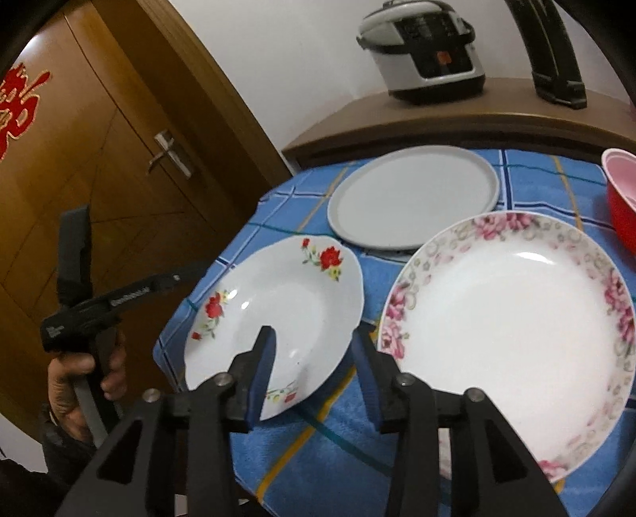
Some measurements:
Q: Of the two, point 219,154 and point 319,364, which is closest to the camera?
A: point 319,364
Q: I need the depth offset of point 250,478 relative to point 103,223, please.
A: -29.9 cm
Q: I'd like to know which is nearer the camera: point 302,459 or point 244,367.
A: point 244,367
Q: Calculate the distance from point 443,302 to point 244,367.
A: 12.6 cm
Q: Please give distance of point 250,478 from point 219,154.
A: 60.4 cm
